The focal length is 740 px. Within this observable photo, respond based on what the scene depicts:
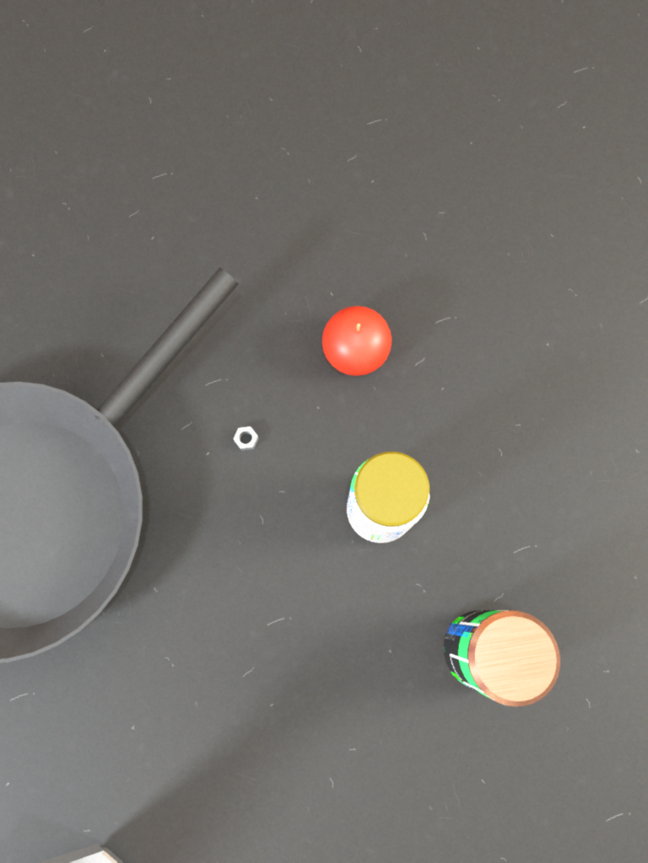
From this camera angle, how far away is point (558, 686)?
63.6 cm

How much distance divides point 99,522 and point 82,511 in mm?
20

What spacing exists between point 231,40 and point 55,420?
450 mm

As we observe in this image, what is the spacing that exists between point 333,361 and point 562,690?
349mm

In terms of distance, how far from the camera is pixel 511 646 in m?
0.526

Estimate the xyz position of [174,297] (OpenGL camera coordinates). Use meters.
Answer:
(-0.147, 0.131, -0.721)

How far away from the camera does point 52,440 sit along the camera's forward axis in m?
0.684

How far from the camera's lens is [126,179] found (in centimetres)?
75.2

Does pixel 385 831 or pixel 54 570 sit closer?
pixel 385 831

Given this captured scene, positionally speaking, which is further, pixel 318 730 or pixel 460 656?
pixel 318 730

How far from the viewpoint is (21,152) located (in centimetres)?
75.9

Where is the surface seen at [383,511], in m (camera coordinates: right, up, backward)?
(0.044, -0.059, -0.546)

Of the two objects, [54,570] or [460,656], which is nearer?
[460,656]

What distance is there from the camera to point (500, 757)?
0.623 m

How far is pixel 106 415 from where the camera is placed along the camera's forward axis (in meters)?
0.647

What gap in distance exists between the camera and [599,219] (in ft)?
2.429

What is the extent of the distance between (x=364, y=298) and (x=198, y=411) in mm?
195
